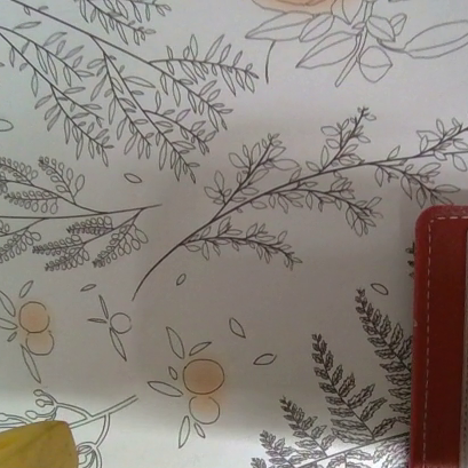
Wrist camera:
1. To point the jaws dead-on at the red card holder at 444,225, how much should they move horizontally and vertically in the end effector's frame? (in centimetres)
The gripper should go 3.9 cm right and 3.3 cm up.
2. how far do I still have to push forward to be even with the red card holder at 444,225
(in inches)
Still 1.6 in.
